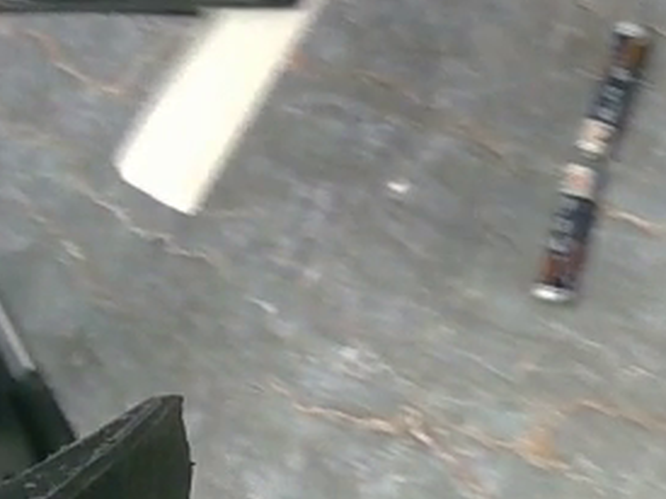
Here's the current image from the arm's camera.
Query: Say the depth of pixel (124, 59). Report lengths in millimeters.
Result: 482 millimeters
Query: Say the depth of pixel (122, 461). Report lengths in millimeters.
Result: 122 millimeters
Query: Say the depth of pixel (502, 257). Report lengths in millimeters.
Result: 323 millimeters
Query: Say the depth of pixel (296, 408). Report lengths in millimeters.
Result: 357 millimeters
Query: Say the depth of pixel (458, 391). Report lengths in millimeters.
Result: 318 millimeters
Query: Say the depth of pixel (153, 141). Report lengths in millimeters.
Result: 286 millimeters
